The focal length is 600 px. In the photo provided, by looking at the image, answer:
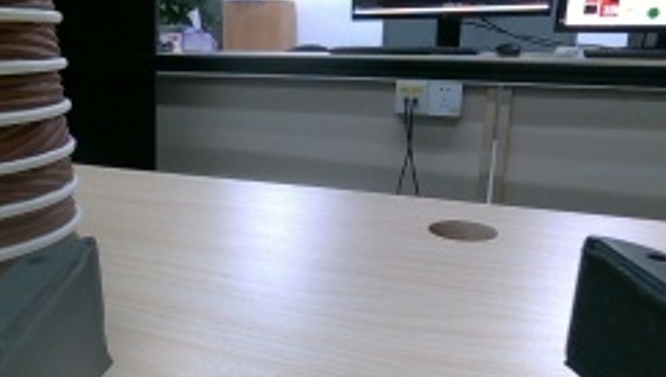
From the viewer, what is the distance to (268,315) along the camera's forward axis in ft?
0.993

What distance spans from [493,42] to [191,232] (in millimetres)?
1723

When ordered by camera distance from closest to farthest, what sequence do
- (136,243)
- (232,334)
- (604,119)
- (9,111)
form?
(9,111) → (232,334) → (136,243) → (604,119)

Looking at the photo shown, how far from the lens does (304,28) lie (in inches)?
180.05

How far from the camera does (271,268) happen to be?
364 millimetres

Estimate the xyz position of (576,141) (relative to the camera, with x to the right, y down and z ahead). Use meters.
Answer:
(0.584, -0.110, 1.504)

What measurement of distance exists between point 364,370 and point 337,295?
0.253 ft

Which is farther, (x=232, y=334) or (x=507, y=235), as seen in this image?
(x=507, y=235)

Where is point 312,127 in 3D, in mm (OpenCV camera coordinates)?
(-62, -169, 1708)

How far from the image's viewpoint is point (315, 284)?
1.130ft

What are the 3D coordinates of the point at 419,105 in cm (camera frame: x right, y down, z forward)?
(22.2, -21.2, 160.1)

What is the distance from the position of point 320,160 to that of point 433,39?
2.386ft

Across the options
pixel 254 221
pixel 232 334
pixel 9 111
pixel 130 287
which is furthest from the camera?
pixel 254 221

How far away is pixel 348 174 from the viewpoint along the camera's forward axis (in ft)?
5.594

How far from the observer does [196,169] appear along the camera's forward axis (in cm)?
184.7

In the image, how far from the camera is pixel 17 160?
18.0 centimetres

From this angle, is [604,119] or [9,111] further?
[604,119]

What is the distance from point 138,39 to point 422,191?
82.8 cm

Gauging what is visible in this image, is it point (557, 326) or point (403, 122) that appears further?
point (403, 122)

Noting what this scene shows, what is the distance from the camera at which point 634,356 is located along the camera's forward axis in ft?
0.291

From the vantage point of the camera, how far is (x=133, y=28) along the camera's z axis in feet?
4.717

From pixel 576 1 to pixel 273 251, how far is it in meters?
1.559

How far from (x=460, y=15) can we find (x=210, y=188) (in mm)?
1521
